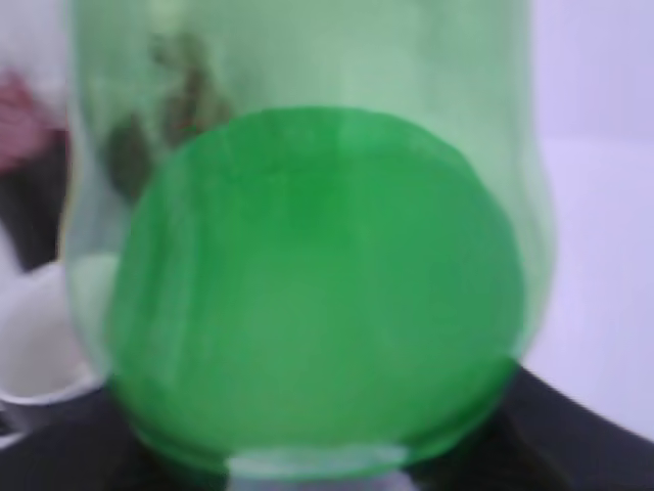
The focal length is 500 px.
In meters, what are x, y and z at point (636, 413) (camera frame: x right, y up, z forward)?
(0.136, -0.083, 0.224)

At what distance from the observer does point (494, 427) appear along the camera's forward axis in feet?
0.224

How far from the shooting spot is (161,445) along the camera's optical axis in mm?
68

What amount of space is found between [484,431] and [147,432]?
4.6 cm

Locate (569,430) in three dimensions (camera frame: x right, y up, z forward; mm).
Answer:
(32, -27, 67)

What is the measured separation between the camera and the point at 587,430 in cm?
6.7

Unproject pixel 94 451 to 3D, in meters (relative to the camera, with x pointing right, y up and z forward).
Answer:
(-0.029, -0.028, 0.063)

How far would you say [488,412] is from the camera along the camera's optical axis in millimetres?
72

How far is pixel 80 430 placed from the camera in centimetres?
6.9

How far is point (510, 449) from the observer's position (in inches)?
2.46

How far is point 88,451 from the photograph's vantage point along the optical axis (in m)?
0.063

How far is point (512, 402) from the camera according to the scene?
74 mm

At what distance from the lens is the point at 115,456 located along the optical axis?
0.061 m
